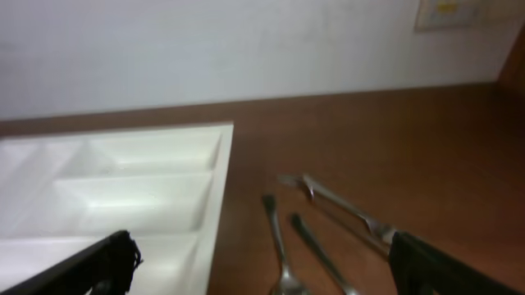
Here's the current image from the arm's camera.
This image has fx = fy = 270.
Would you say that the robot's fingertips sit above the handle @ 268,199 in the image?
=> no
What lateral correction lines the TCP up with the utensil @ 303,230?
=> right: 5.4 cm
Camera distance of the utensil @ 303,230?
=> about 33.7 cm
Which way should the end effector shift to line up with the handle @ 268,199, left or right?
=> right
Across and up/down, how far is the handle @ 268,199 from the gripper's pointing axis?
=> right: 1.1 cm / down: 15.7 cm
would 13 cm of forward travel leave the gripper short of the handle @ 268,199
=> yes
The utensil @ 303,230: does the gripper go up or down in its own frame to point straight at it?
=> down
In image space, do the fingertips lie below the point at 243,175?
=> yes
